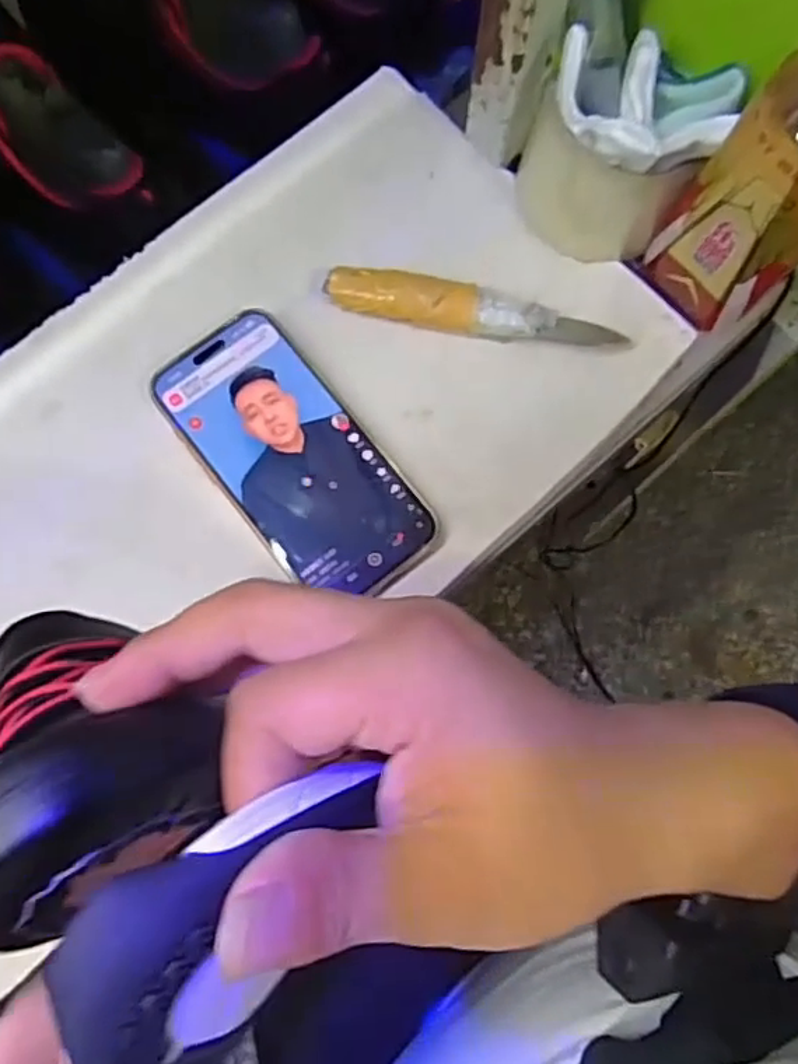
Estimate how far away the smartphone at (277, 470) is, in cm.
41.8
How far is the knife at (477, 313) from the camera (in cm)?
44.0
